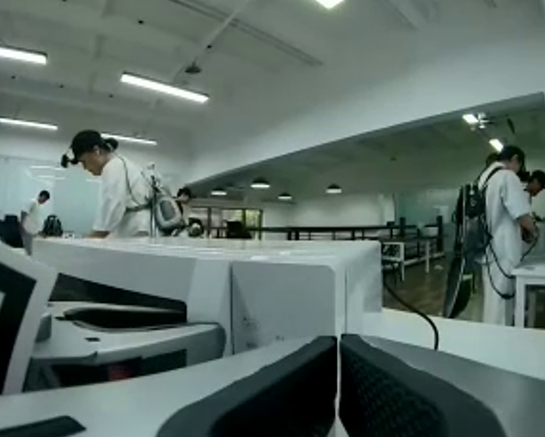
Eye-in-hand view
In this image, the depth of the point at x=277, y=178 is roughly 5.86 m.
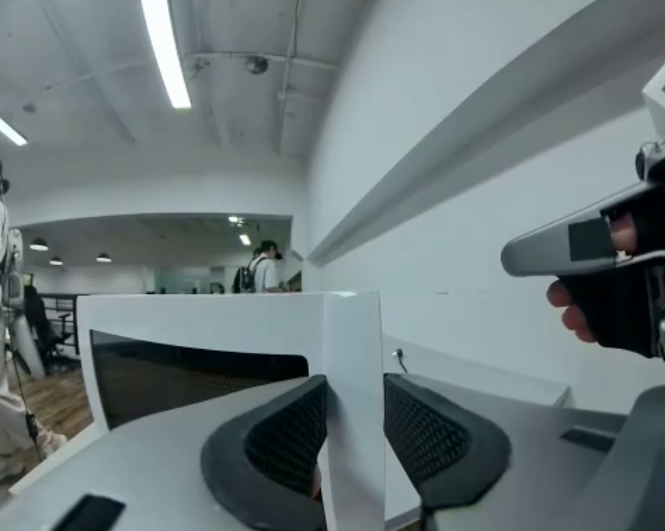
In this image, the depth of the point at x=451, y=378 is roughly 0.48 m.
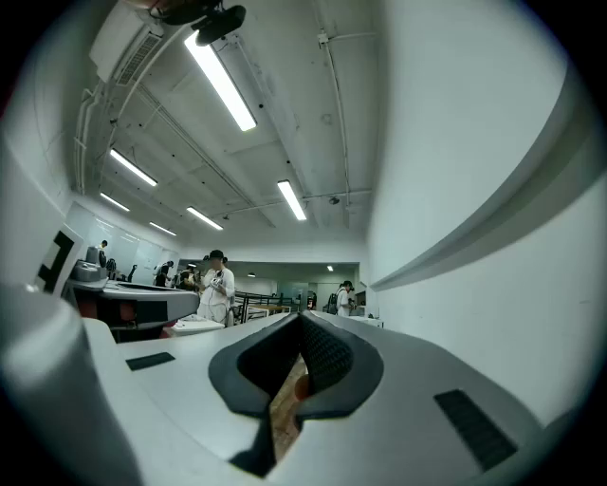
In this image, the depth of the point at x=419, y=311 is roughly 1.06 m.
